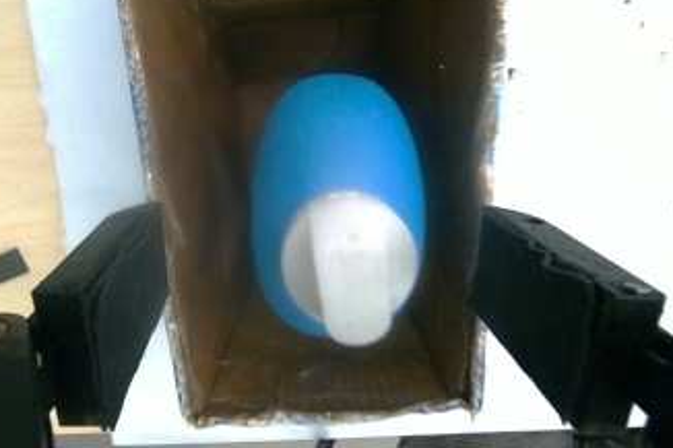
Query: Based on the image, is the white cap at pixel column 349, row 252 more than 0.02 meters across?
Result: Yes.
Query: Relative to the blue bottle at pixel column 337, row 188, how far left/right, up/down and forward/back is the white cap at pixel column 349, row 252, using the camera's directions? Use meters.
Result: Right: 0.002 meters, then down: 0.016 meters, then back: 0.006 meters.
